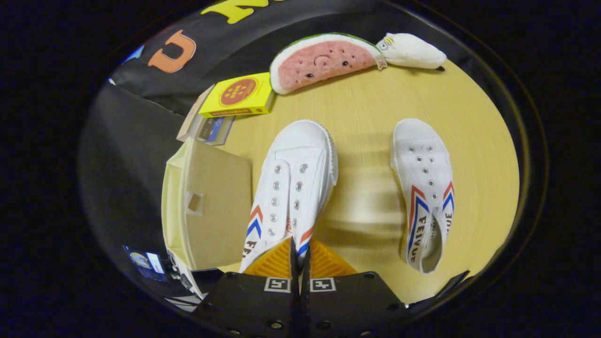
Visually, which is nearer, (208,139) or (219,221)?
(219,221)

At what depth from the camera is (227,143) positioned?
1.368 feet

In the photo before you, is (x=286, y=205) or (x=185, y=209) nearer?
(x=286, y=205)

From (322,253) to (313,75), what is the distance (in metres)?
0.38

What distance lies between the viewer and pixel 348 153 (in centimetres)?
25.0

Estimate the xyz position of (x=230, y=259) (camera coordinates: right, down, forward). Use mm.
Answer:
(-139, 188, 211)

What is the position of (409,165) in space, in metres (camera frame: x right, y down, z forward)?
(0.140, -0.010, 0.168)

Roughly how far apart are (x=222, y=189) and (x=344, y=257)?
251mm

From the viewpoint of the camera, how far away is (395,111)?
22.8 cm

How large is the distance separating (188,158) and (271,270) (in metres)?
0.23

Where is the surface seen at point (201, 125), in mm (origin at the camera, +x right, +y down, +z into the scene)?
(-368, -192, 418)

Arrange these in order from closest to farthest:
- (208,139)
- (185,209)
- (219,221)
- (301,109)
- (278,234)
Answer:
(278,234), (185,209), (219,221), (301,109), (208,139)

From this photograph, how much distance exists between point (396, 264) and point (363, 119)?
294 millimetres

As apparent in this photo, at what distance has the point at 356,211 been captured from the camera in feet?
0.70

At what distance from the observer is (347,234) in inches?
8.18

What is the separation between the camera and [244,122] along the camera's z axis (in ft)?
1.35

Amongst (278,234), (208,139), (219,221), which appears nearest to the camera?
(278,234)

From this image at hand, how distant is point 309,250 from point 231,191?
0.712 feet

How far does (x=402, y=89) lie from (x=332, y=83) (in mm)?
174

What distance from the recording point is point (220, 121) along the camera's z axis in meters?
0.43

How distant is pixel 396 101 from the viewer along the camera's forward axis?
0.23 meters

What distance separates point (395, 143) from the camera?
18.7 centimetres
